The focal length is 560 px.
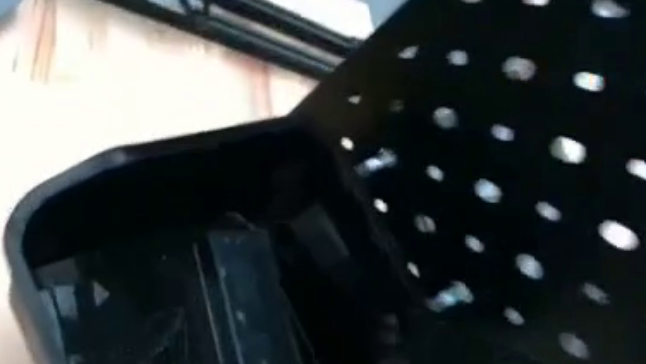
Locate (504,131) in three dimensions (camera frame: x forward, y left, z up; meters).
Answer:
(0.187, -0.057, 0.015)

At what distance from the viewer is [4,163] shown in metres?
0.369

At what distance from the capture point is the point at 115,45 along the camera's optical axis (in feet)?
1.610

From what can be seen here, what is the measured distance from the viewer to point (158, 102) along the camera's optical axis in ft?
1.622

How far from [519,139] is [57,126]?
352 mm

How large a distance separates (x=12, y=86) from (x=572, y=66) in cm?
38.5

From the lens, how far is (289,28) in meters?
0.663

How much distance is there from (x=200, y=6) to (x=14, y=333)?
14.51 inches

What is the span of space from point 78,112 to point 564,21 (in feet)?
1.218

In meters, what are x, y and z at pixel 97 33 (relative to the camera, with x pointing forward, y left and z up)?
(0.482, 0.201, 0.132)

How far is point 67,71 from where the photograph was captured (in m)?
0.442

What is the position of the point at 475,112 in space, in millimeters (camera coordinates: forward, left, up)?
(193, -49, 22)

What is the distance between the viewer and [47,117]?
0.410m

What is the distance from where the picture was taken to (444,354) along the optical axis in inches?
3.54

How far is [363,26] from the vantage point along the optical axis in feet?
2.643

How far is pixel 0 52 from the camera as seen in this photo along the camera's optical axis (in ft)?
1.338

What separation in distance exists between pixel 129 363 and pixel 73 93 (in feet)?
1.365

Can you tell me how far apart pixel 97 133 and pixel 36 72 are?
0.215 feet
